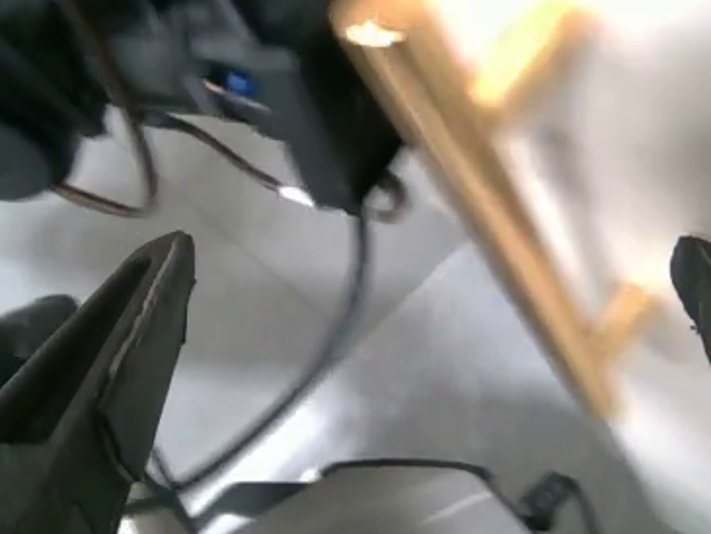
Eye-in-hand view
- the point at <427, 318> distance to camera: 889 mm.
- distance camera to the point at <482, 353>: 824 mm.
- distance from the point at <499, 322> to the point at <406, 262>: 146 mm.
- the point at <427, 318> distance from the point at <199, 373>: 311 mm.
